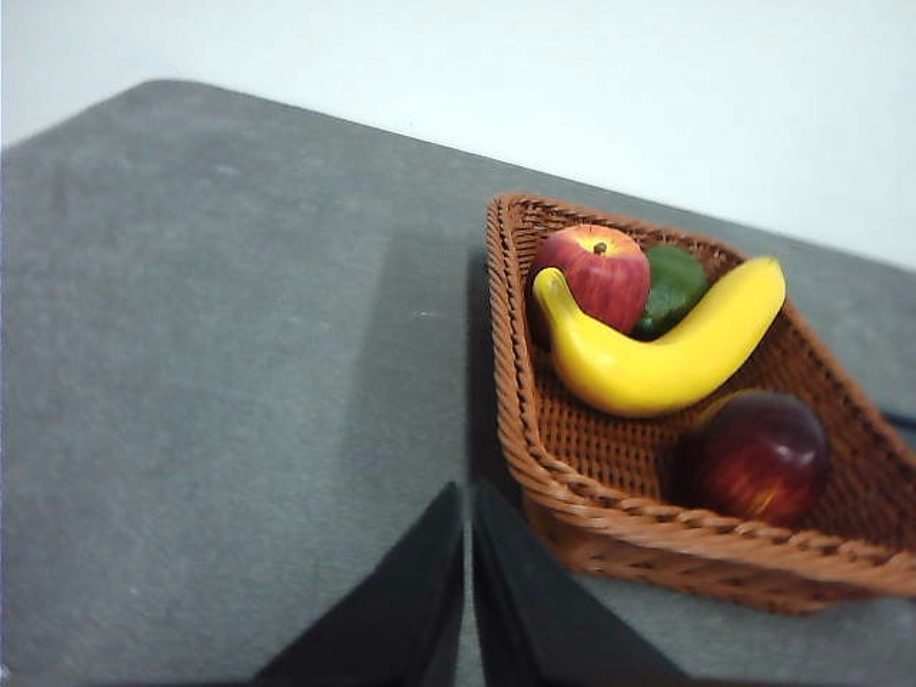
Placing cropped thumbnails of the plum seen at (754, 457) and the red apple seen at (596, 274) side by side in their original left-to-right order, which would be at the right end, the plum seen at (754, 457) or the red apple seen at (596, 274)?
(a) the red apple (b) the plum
b

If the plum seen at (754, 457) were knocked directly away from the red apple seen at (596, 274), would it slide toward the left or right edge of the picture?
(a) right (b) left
a

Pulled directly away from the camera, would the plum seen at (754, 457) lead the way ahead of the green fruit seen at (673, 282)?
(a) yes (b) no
b

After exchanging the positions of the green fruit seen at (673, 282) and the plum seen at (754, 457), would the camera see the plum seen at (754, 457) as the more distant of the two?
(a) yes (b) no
a

